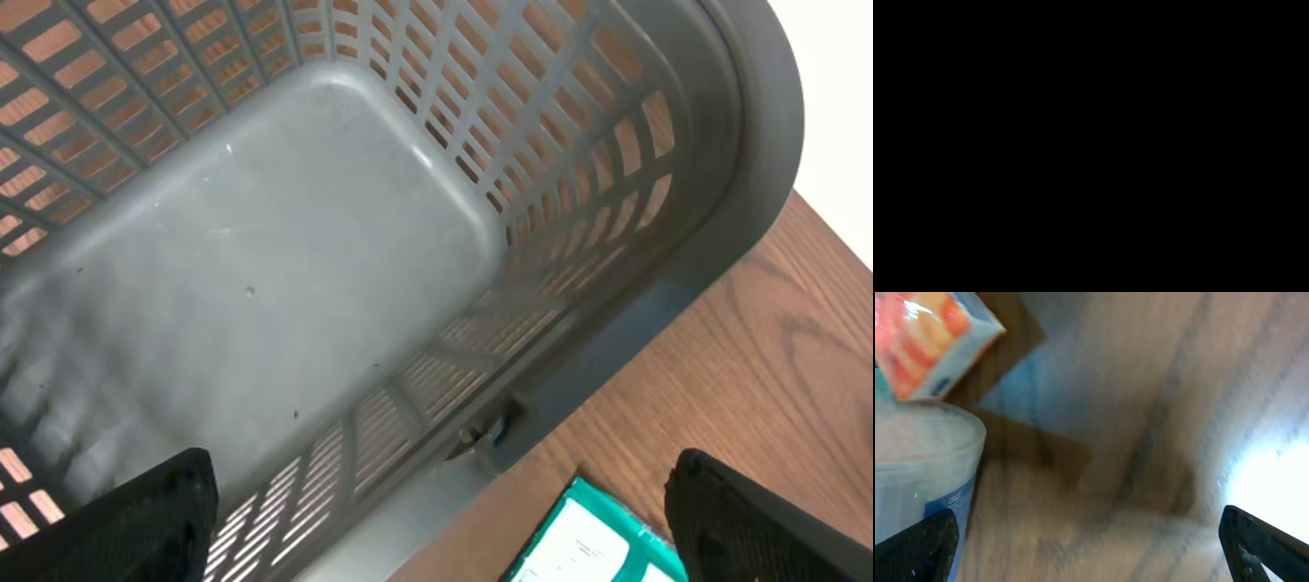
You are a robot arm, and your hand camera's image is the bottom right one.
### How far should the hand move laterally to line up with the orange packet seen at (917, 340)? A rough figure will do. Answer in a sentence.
The left-right offset of the orange packet seen at (917, 340) with respect to the end effector is 7 centimeters to the left.

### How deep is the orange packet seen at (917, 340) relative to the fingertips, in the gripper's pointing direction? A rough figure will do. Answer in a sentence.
Looking down the gripper's axis, the fingertips are behind the orange packet seen at (917, 340) by 4 centimeters.

